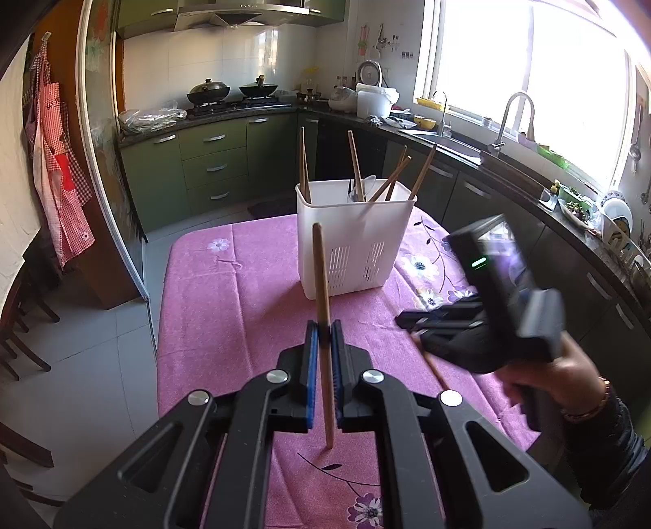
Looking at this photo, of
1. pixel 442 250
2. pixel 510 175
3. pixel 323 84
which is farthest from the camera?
pixel 323 84

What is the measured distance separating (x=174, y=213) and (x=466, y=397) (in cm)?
189.4

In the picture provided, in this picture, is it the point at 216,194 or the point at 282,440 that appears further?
the point at 216,194

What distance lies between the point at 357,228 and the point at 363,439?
0.241m

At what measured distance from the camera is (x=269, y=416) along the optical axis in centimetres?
6.4

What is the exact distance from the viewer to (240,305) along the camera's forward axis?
34.7 cm

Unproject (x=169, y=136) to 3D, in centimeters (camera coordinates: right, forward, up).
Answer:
(-95.3, 119.0, 81.1)

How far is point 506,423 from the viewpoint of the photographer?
0.215 metres

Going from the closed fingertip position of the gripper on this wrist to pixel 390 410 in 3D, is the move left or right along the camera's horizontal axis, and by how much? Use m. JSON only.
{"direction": "right", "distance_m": 0.020}

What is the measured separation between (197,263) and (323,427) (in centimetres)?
33.5

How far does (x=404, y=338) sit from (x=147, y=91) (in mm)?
2221

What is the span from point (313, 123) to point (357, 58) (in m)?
0.804

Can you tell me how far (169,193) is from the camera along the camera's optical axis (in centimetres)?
144.1

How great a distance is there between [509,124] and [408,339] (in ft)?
4.876

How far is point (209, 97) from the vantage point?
4.309 ft

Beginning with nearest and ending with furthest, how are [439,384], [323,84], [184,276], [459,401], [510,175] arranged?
1. [459,401]
2. [439,384]
3. [184,276]
4. [510,175]
5. [323,84]

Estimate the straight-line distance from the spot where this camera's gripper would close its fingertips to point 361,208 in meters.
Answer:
0.177

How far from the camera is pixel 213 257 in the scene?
16.44 inches

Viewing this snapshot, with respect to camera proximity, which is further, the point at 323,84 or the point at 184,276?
the point at 323,84

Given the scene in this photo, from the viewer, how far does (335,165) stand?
1491mm

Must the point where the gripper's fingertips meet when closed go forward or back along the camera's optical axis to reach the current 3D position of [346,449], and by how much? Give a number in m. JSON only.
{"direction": "forward", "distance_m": 0.082}

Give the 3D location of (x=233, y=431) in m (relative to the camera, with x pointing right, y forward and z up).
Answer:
(-0.024, 0.053, -0.044)

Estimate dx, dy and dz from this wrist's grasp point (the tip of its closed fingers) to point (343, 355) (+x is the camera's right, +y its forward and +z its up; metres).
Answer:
(0.009, -0.034, -0.001)

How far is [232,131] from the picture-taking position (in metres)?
1.428

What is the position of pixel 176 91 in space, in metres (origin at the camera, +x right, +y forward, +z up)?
(-1.137, 1.338, 1.366)

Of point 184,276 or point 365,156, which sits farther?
point 365,156

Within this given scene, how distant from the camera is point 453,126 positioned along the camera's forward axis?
1213 mm
